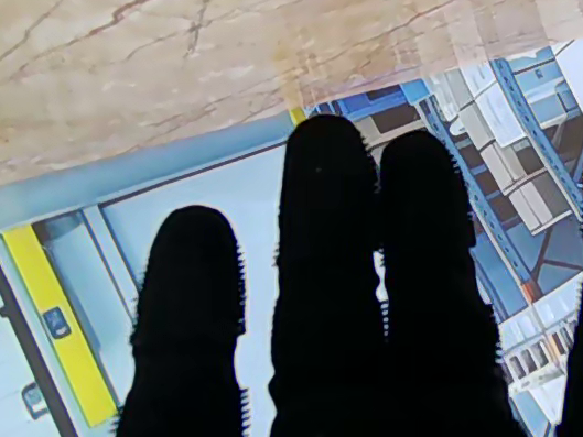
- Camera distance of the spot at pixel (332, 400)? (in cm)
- 10.2 centimetres
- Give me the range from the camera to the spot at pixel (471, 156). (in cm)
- 54.1 centimetres
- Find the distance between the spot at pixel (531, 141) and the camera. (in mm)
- 561 millimetres
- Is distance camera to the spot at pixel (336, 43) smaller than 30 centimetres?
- no
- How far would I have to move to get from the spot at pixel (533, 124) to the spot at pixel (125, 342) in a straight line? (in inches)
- 16.0 inches
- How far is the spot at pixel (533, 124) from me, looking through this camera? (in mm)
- 567 millimetres
